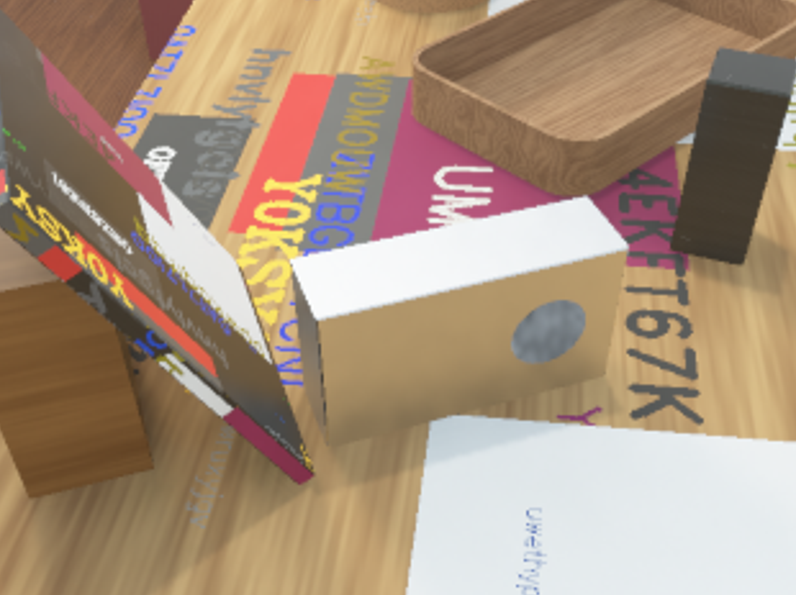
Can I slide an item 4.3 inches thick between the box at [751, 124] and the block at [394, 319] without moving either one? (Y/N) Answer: N
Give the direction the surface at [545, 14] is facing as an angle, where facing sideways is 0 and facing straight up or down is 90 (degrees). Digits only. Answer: 0
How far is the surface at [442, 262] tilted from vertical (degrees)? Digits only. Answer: 90
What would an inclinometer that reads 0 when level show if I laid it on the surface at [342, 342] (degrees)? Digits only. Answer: 90
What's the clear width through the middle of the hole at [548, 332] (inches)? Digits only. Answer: 0.9
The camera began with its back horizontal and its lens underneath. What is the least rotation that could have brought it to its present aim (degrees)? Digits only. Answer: 50
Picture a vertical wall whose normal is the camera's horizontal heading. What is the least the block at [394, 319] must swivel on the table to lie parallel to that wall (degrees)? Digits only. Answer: 19
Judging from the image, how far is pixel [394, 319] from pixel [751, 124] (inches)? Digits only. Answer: 5.3
